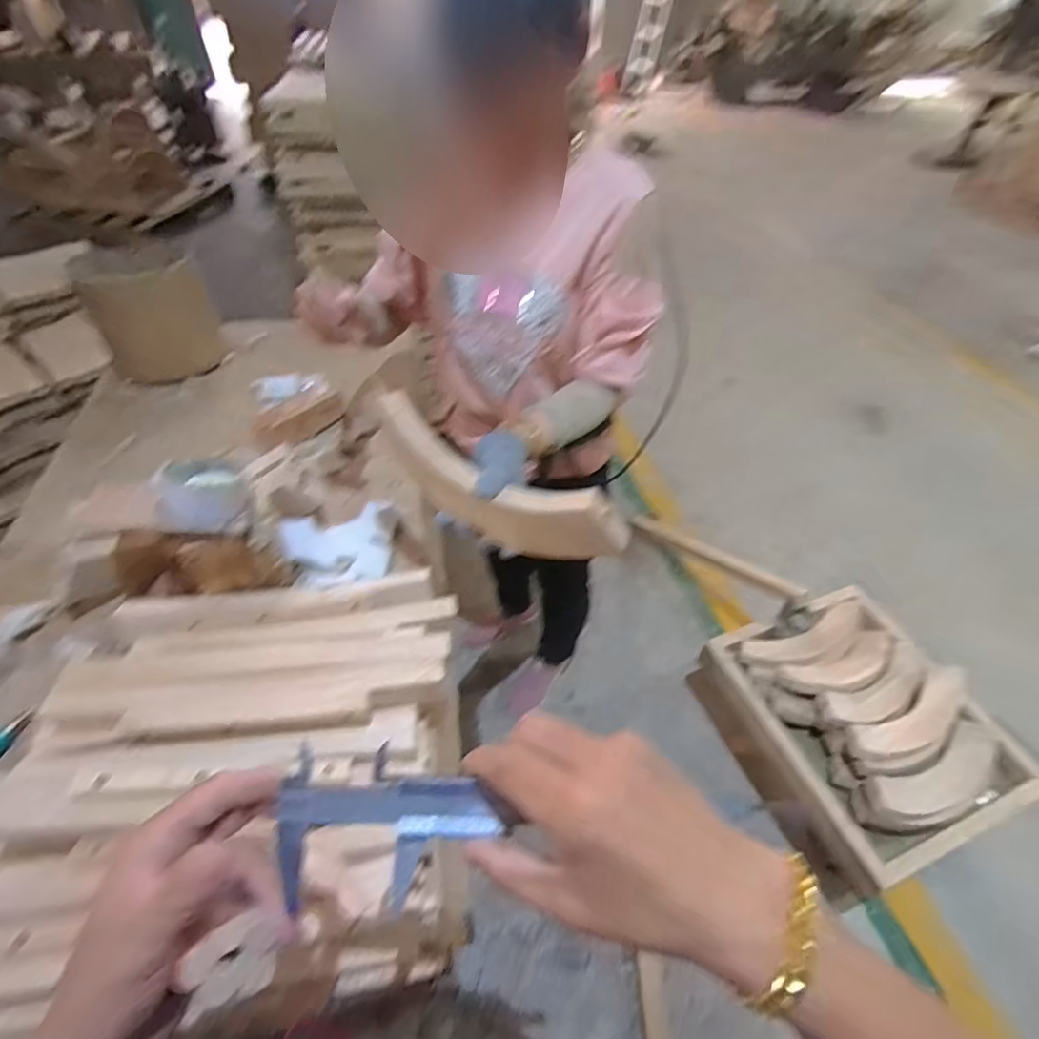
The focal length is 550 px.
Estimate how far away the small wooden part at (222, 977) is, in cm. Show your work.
Edge pixels: (274, 916), (176, 1030)
Physical size ≈ 6.8 cm
Size in the image = √((274 − 176)² + (1030 − 916)²) = 150 px
Depth = focal length × physical size / size in the image = 550 × 6.8 / 150 = 24.9 cm
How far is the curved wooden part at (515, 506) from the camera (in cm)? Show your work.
Edge pixels: (374, 411), (629, 541)
Physical size ≈ 30.3 cm
Size in the image = √((629 − 374)² + (541 − 411)²) = 286 px
Depth = focal length × physical size / size in the image = 550 × 30.3 / 286 = 58.3 cm
